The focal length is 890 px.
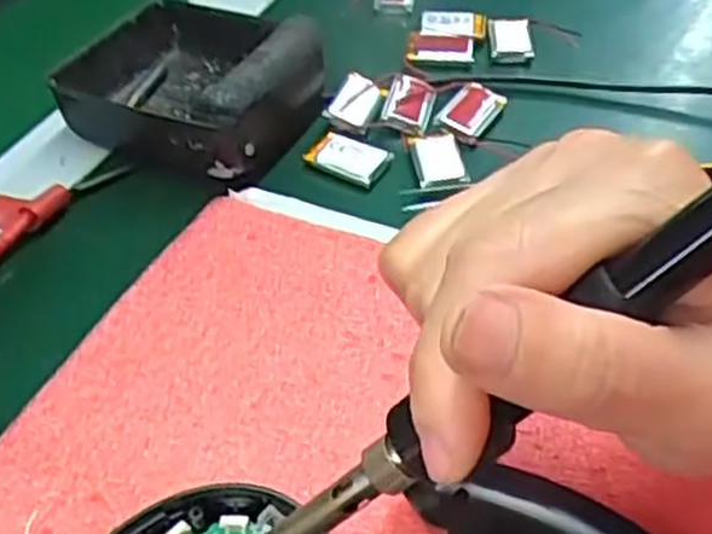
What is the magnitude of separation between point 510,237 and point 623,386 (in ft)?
0.11

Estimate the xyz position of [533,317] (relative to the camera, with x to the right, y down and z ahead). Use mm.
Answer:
(30, 9, 150)

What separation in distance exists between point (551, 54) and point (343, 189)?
126 mm

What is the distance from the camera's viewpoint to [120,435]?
0.891 ft

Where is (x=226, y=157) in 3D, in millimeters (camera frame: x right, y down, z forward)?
(-50, -42, 344)

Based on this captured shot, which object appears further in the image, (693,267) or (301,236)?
(301,236)

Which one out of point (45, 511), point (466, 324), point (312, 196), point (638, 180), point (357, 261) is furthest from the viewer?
point (312, 196)

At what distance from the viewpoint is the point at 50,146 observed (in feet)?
1.24

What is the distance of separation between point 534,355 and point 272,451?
13.6 centimetres

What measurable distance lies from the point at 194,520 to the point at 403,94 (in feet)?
0.73

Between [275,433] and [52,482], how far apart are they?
0.214 feet

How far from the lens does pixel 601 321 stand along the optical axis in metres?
0.15

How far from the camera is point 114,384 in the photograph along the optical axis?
285mm

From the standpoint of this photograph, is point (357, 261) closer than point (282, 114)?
Yes

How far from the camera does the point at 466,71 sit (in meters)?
0.41

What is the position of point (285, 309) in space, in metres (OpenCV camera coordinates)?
(-0.024, 0.015, 0.302)

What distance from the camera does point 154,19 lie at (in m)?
0.41

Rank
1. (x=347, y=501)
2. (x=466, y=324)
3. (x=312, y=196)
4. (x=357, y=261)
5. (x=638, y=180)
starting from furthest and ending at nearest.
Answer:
(x=312, y=196) → (x=357, y=261) → (x=347, y=501) → (x=638, y=180) → (x=466, y=324)

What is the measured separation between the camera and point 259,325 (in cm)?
29.8

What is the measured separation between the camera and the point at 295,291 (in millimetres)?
307

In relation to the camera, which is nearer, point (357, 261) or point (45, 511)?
point (45, 511)

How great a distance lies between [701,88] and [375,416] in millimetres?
220

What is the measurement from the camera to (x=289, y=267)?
0.32 meters
